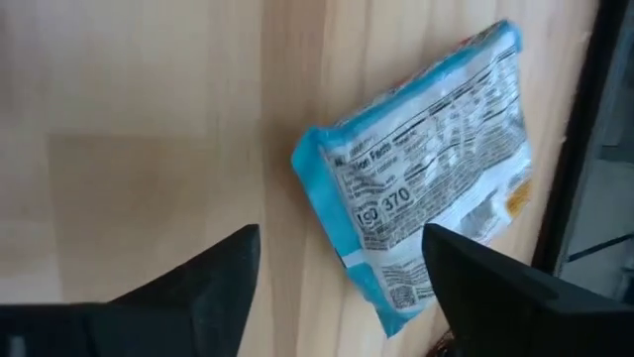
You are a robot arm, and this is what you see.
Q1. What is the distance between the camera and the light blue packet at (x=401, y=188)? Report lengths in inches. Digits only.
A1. 5.6

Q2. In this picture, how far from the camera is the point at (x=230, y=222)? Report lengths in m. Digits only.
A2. 0.132

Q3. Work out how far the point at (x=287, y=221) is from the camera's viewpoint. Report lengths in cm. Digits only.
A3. 14.7

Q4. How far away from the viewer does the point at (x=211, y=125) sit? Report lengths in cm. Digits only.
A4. 11.9

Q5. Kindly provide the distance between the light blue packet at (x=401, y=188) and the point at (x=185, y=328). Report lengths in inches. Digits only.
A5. 4.2

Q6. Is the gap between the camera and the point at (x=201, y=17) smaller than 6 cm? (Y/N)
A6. N

